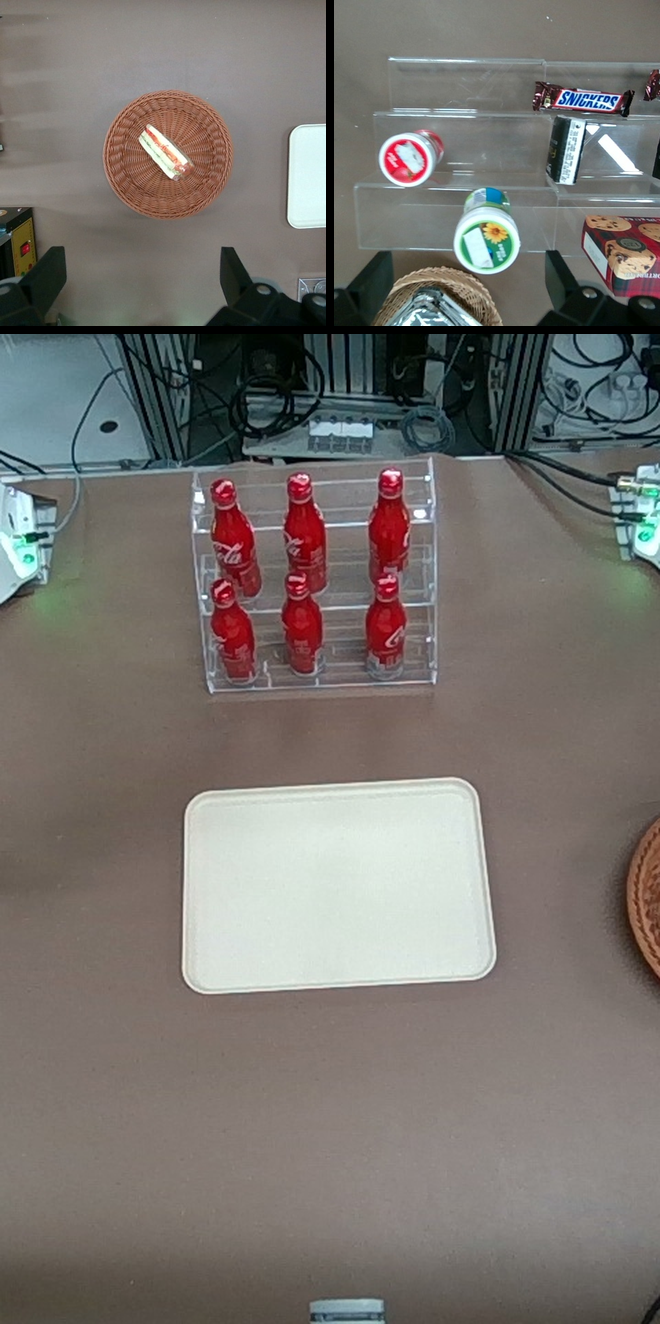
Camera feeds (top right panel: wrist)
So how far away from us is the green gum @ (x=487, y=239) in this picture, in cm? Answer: 21.3
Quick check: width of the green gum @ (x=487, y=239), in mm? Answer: 53
